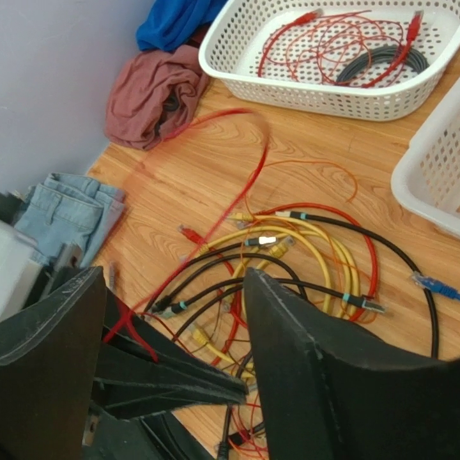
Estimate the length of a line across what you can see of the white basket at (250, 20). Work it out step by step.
True size: about 33.2 cm
Edge pixels: (199, 60), (449, 60)
Apparent size = 449 - 199 = 250 px
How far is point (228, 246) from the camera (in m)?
0.563
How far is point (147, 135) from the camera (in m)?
0.716
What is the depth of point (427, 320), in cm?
42.4
